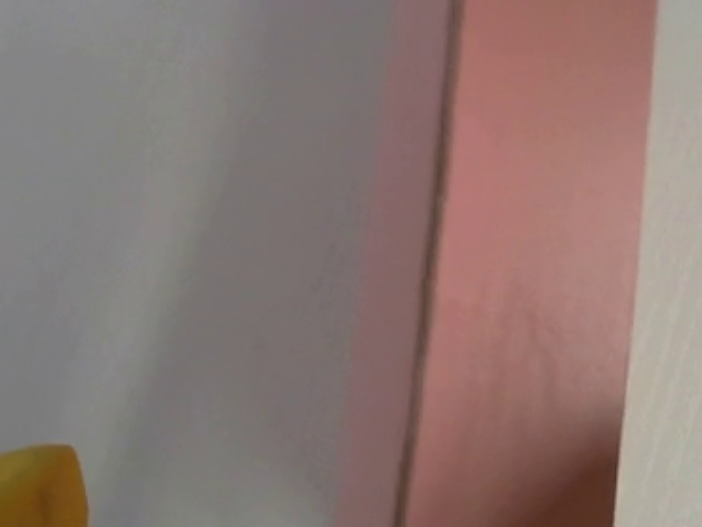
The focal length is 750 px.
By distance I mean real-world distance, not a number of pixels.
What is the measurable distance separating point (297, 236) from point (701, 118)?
0.12m

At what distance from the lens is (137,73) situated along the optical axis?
23.9 centimetres

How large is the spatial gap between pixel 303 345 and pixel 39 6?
0.478 feet

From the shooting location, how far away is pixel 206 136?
0.23 metres

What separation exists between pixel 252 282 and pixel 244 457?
5.1cm

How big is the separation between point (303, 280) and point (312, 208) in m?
0.02

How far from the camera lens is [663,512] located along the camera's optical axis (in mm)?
196

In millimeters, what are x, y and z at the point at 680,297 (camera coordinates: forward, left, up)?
(198, -89, -9)

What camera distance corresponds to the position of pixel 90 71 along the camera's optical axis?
242 mm

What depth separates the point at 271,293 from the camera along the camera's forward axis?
224 millimetres

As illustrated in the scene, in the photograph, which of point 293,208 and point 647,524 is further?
point 293,208

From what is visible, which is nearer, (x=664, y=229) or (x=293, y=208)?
(x=664, y=229)

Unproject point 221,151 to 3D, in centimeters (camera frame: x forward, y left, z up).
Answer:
(23.0, 4.0, 3.5)

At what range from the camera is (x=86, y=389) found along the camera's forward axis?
23.4 centimetres

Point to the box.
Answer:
(533, 246)

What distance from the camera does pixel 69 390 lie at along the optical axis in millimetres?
235

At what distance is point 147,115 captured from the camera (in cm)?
23.7
